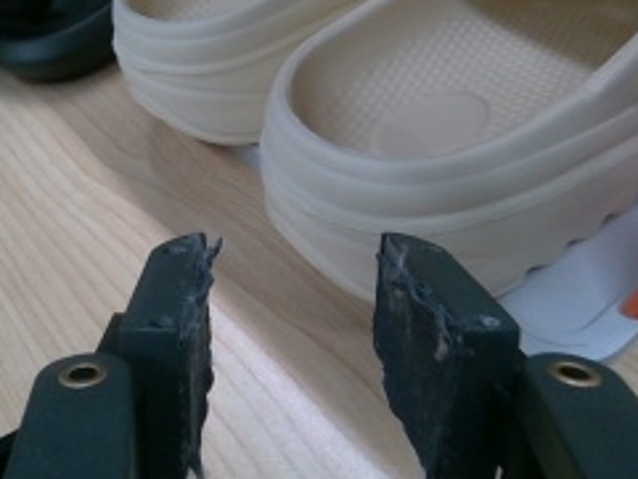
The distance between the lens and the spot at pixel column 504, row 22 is 8.0 inches.
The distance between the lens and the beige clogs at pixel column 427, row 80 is 7.4 inches.
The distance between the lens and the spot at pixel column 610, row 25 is 8.2 inches.
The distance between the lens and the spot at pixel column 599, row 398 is 2.7 inches.
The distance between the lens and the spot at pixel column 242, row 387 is 6.8 inches.
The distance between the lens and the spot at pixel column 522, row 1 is 8.3 inches.
